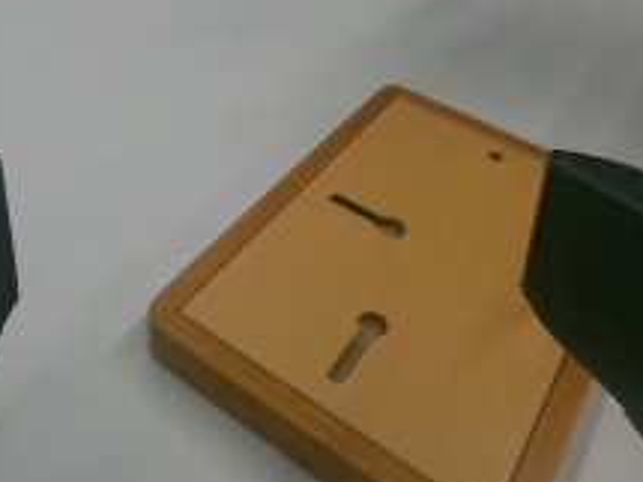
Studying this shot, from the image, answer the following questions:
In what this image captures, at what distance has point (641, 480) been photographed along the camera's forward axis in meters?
0.21

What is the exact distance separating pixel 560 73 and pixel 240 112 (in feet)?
0.63

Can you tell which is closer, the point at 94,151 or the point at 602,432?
the point at 602,432

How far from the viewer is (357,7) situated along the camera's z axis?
0.41 meters

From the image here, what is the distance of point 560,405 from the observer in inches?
8.20

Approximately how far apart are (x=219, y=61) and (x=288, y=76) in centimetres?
3.8

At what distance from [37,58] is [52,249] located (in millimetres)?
137

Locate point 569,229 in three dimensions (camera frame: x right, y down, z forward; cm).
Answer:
(3.3, -0.2, 9.4)

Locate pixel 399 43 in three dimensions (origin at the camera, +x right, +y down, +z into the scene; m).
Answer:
(0.044, -0.115, 0.383)

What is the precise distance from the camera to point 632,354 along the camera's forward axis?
86mm

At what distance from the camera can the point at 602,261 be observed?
3.51 inches

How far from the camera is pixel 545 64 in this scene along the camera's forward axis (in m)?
0.39

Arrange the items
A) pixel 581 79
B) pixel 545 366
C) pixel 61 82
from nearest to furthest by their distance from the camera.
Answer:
pixel 545 366
pixel 61 82
pixel 581 79

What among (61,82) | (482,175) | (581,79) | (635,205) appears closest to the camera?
(635,205)

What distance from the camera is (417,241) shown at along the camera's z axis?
242 mm

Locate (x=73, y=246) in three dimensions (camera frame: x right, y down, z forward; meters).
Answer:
(-0.094, 0.002, 0.237)

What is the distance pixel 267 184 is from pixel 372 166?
4.6 centimetres

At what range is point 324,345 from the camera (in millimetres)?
204

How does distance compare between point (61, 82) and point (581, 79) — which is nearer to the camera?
point (61, 82)

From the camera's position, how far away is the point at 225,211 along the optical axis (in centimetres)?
26.5

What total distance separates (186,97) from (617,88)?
0.24 m

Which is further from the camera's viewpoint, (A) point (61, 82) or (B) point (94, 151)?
(A) point (61, 82)

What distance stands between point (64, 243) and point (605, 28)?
36.9 centimetres
